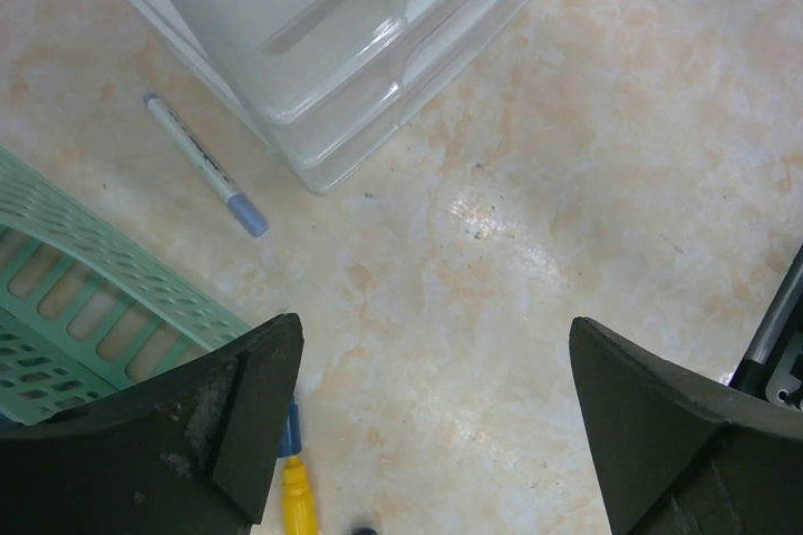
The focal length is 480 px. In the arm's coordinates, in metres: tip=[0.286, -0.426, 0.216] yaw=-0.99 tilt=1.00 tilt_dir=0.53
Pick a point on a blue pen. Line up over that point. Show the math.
Blue pen: at (241, 206)
Spot straight below the gripper: (409, 330)
Error right in the image ≈ -0.117 m
Error up in the image ≈ 0.083 m
Image right, in the arm's axes = (cos(yaw), sin(yaw)) = (cos(-0.99), sin(-0.99)) = (0.549, -0.836)
Image up, in the arm's axes = (-sin(yaw), cos(yaw)) = (0.836, 0.549)
Move = error right × image right + error up × image up = -0.117 × (0.549, -0.836) + 0.083 × (0.836, 0.549) = (0.005, 0.143) m
Goal = tip + move = (0.286, -0.426) + (0.005, 0.143) = (0.291, -0.283) m
Distance to move = √(0.005² + 0.143²) = 0.143 m
Lined up before the move (within 0.02 m)? 0.143 ≥ 0.02, so no
